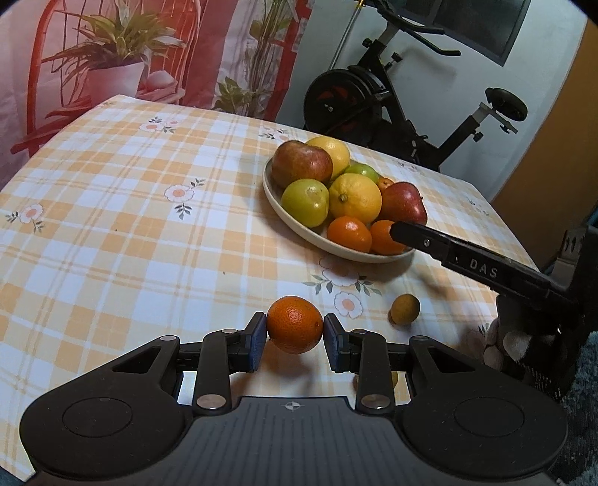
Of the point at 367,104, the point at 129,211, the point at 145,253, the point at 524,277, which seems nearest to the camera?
the point at 524,277

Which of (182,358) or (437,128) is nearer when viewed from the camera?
(182,358)

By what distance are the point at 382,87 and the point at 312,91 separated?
0.421 metres

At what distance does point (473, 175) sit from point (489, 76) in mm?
569

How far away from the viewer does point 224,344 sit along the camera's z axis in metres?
0.092

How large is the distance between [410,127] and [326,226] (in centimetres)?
99.4

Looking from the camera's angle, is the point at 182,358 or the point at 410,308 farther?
the point at 410,308

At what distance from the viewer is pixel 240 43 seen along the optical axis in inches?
25.17

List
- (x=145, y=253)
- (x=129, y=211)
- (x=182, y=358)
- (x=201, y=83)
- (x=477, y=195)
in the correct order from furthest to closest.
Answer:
(x=201, y=83) > (x=477, y=195) > (x=129, y=211) > (x=145, y=253) > (x=182, y=358)

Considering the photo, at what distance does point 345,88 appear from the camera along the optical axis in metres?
1.231

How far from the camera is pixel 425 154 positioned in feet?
3.625

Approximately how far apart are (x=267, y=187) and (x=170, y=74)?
1.734 ft

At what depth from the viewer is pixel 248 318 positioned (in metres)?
0.198

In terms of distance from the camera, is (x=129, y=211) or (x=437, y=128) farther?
(x=437, y=128)

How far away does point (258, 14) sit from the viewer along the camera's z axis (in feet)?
1.946

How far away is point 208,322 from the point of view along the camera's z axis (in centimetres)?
18.7

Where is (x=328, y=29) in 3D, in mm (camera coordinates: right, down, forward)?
(205, -1288, 1220)

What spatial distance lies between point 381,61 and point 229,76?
838mm

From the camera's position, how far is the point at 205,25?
1.630 feet

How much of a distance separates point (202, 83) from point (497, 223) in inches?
32.47

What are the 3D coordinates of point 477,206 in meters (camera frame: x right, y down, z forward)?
(0.407, -0.102, 0.512)

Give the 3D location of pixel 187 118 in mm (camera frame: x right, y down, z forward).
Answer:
(-173, -221, 400)

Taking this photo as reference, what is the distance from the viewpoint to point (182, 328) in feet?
0.581
